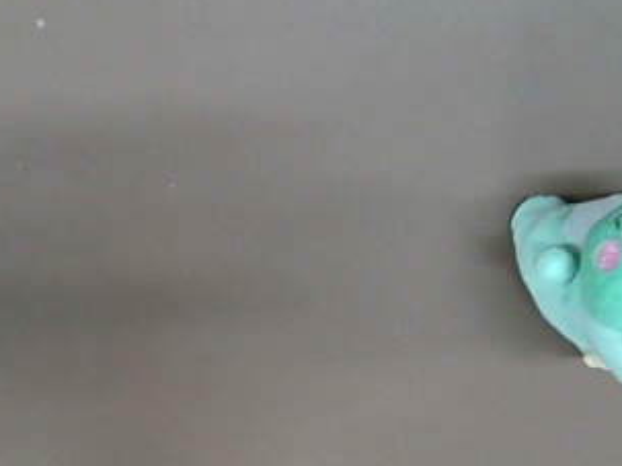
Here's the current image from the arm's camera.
Q: Estimate how far from the lens the spot at pixel (555, 101) is.
[A] 169.6 cm [B] 97.6 cm [C] 56.1 cm
A: [C]
Q: Estimate how far from the lens the spot at pixel (555, 132) is.
[A] 56.7 cm [B] 91.9 cm [C] 34.9 cm
A: [A]
Q: Estimate how far from the lens the spot at pixel (417, 196) is.
[A] 57.5 cm [B] 108.7 cm
A: [A]
Q: Estimate how far from the lens the spot at pixel (516, 202) is.
[A] 57.8 cm [B] 111.9 cm [C] 29.9 cm [D] 15.4 cm
A: [A]
Q: Estimate how far from the lens the spot at pixel (464, 46) is.
[A] 115.6 cm [B] 55.0 cm
A: [B]
